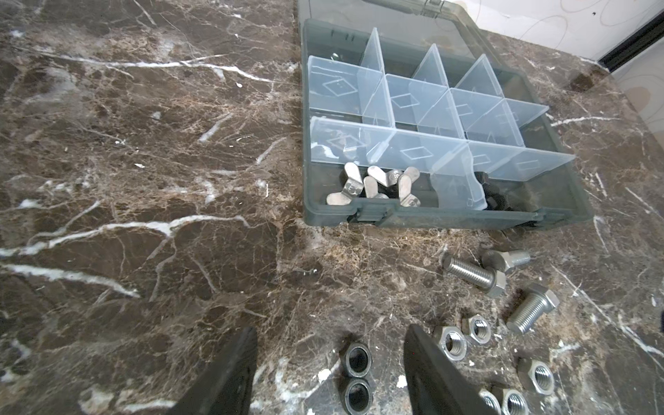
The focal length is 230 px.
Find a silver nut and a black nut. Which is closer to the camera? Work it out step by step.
Silver nut: pixel (536, 376), depth: about 20.6 cm
Black nut: pixel (356, 356), depth: about 17.5 cm
Comparison: 17.5 < 20.6
Answer: black nut
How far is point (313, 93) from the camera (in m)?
0.237
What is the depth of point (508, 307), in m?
0.230
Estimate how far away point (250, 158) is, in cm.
21.9
